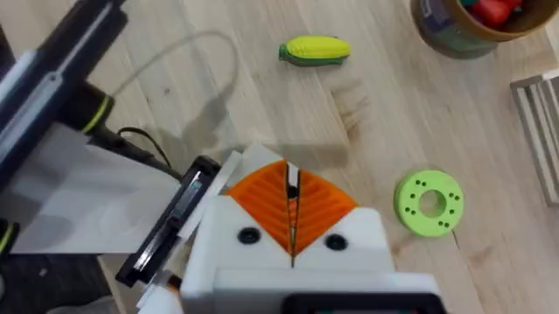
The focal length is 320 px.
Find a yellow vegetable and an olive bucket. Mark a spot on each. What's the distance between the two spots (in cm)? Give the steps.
Yellow vegetable: at (314, 50), depth ≈ 39.2 cm
Olive bucket: at (463, 31), depth ≈ 36.4 cm
Difference in the image plane ≈ 16.7 cm
Depth difference = 39.2 − 36.4 = 2.8 cm
Straight-line distance = √(difference in the image plane² + depth difference²) = √(16.7² + 2.8²) = 16.9 cm
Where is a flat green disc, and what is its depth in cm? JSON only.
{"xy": [428, 202], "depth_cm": 43.5}
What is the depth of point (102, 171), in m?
0.17
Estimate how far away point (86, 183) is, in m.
0.16
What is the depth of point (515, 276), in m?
0.45
